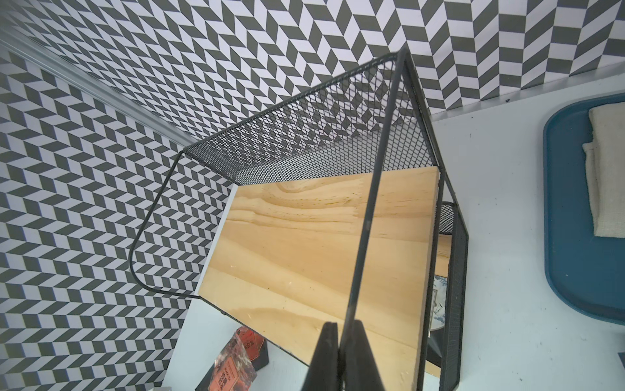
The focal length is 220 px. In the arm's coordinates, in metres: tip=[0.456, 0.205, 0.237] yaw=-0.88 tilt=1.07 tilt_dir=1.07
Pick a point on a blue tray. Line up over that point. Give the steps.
Blue tray: at (578, 247)
Spot straight below the gripper: (377, 329)
Error right in the image ~ 0.152 m
Error up in the image ~ 0.071 m
Image right, in the arm's axes = (cos(yaw), sin(yaw)) = (cos(-0.88), sin(-0.88)) = (0.637, -0.771)
Image up, in the arm's axes = (-sin(yaw), cos(yaw)) = (0.771, 0.637)
Move = error right * image right + error up * image up = 0.152 * (0.637, -0.771) + 0.071 * (0.771, 0.637) = (0.152, -0.072) m
New position = tip + move = (0.456, 0.205) + (0.152, -0.072) = (0.608, 0.133) m
Distance to move = sqrt(0.152**2 + (-0.072)**2) = 0.168 m
Lined up before moving (within 0.02 m)? 0.168 >= 0.02, so no
